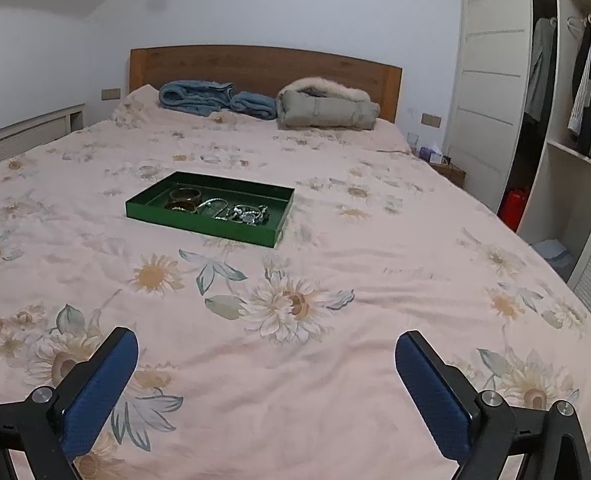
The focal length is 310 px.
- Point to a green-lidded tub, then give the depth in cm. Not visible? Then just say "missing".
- missing
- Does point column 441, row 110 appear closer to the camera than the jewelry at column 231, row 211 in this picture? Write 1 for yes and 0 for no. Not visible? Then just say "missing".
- 0
